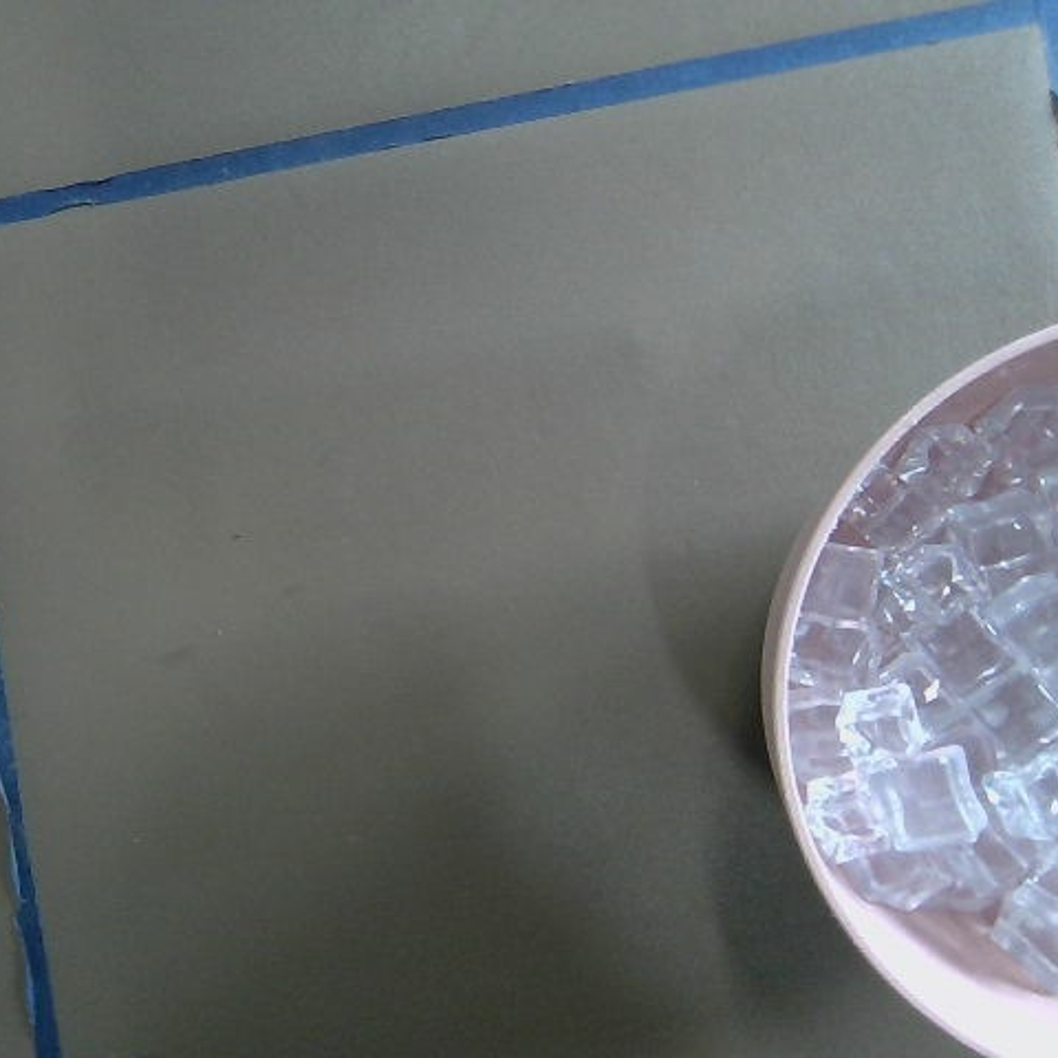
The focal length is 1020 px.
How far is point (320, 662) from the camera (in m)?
0.368
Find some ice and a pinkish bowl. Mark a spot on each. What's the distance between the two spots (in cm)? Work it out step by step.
Ice: pixel (878, 721), depth ≈ 29.1 cm
Pinkish bowl: pixel (937, 957), depth ≈ 29.6 cm
Gap in the image plane ≈ 7.3 cm
Depth gap = 29.6 − 29.1 = 0.5 cm
Distance = √(gap in the image plane² + depth gap²) = √(7.3² + 0.5²) = 7.3 cm
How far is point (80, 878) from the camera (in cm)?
37.5
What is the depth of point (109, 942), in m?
0.374
